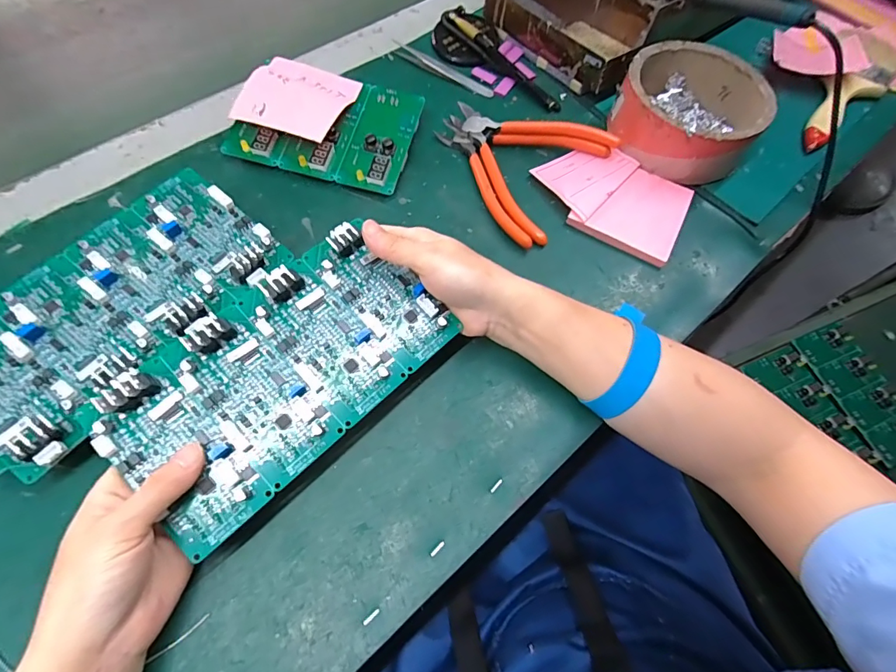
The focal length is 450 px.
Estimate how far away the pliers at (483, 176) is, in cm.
37.9
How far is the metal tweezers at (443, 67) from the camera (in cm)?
43.7
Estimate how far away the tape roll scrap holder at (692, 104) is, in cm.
39.7
